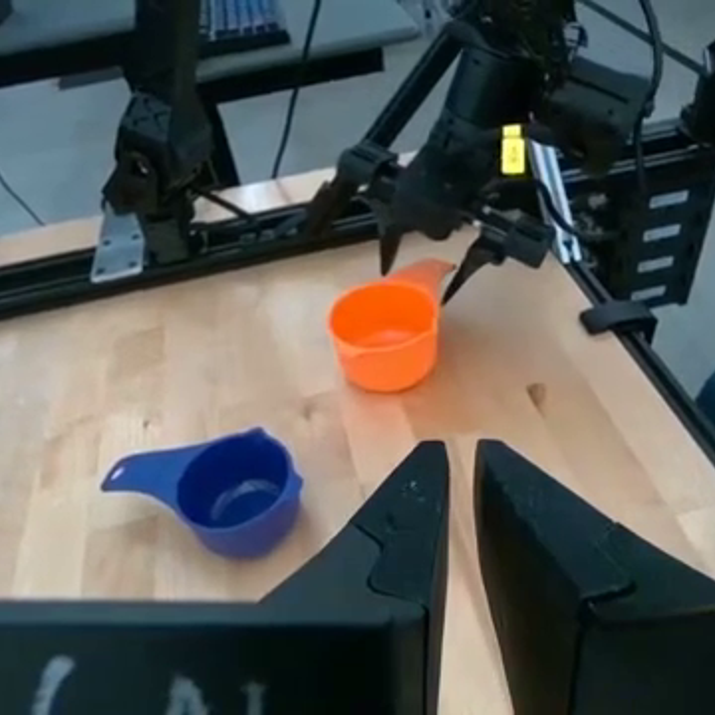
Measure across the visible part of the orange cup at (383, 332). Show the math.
Real size ≈ 10.1 cm
Edges: (373, 390), (395, 273)
Size in the image = sqrt((395 - 373)^2 + (390 - 273)^2) = 119 px
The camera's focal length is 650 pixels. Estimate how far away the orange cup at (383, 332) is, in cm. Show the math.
Depth = focal length * real size / size in the image = 650 * 10.1 / 119 = 55.2 cm
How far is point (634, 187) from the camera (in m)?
0.715
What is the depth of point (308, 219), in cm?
65.0
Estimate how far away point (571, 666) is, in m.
0.063
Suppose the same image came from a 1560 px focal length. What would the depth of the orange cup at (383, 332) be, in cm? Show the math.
Depth = focal length * real size / size in the image = 1560 * 10.1 / 119 = 132.4 cm
